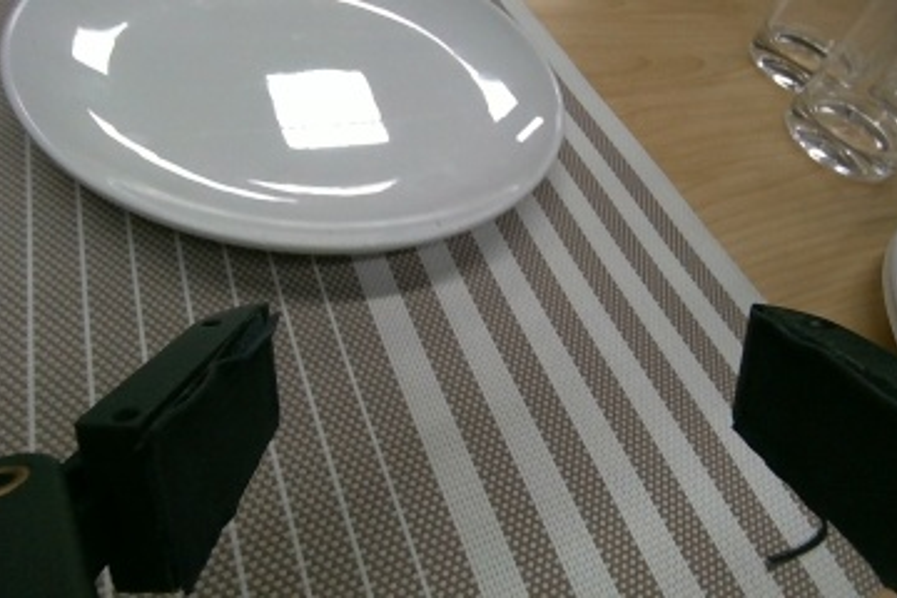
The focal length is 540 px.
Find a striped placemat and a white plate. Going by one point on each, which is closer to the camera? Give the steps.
Striped placemat: at (507, 457), depth ≈ 15.1 cm
White plate: at (295, 125), depth ≈ 20.4 cm
Compare the depths: 15.1 < 20.4
Closer: striped placemat
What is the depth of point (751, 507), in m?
0.16
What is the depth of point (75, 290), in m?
0.15
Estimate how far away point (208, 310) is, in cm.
15.6
